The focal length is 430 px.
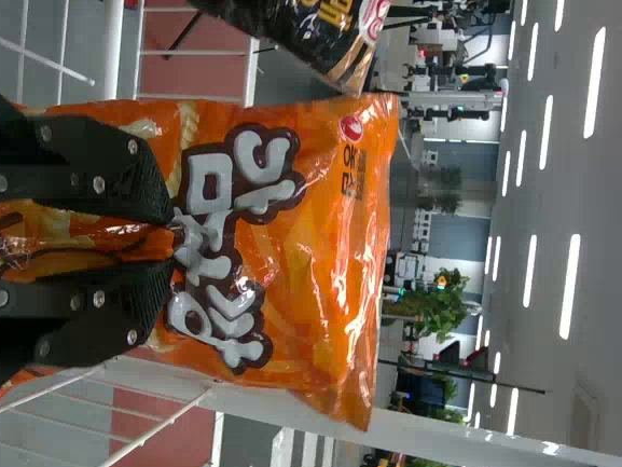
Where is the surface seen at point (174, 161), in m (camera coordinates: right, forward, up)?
(-0.052, 0.161, 0.027)

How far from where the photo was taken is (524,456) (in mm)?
211

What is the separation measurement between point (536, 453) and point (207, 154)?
0.701ft

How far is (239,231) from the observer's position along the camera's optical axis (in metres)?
0.156

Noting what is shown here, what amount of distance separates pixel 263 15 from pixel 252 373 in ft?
0.519

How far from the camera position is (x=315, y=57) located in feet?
0.686

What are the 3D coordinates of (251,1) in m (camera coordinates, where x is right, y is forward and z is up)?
(-0.027, 0.192, 0.105)

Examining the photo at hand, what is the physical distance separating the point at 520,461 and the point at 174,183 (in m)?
0.214

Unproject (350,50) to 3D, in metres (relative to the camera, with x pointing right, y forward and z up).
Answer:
(0.020, 0.209, 0.090)

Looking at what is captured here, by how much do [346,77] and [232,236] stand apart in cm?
10.9

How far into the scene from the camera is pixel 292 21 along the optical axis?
0.650ft

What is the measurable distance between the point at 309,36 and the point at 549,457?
9.42 inches

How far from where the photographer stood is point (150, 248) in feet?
0.513

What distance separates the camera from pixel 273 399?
0.798 ft

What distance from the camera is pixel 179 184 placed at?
16.0 cm

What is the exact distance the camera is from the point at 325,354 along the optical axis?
0.512 ft

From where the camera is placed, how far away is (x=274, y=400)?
24.3cm
